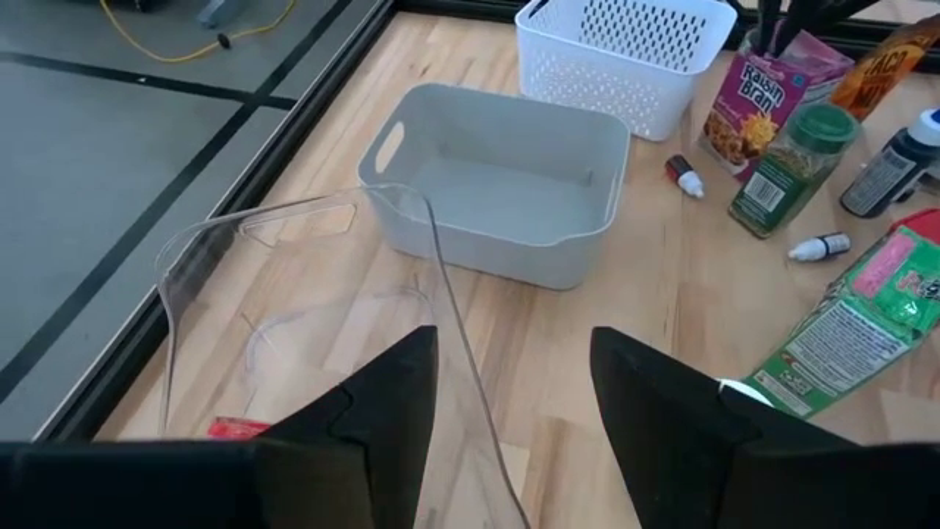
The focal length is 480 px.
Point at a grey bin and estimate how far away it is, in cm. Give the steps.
Pixel: (514, 160)
Endpoints: (468, 266), (509, 98)
Apparent size = √((509 - 468)² + (266 - 98)²) = 173 px
True size ≈ 15.3 cm
Depth = focal length · true size / apparent size = 480 · 15.3 / 173 = 42.5 cm
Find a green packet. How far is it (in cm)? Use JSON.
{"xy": [873, 318], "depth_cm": 23.7}
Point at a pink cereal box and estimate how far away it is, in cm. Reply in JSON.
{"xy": [771, 85], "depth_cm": 39.0}
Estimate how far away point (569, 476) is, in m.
0.307
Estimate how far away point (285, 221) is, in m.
0.440
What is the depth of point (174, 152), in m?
1.789
